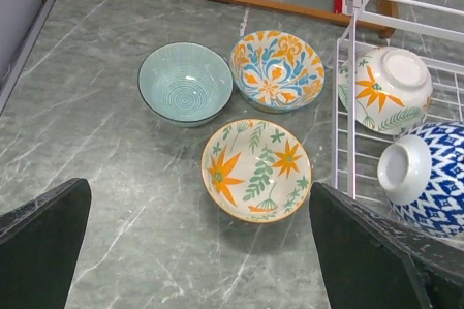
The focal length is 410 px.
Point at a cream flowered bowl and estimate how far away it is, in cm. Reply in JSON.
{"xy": [256, 165], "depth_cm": 48.6}
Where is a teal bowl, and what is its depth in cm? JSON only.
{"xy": [185, 78], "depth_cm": 50.6}
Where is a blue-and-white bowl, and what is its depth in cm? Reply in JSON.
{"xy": [437, 195], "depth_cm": 35.7}
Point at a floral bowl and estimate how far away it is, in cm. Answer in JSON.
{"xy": [277, 69], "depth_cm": 55.3}
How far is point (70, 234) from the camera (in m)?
0.129
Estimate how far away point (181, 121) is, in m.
0.450
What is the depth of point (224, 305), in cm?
42.2
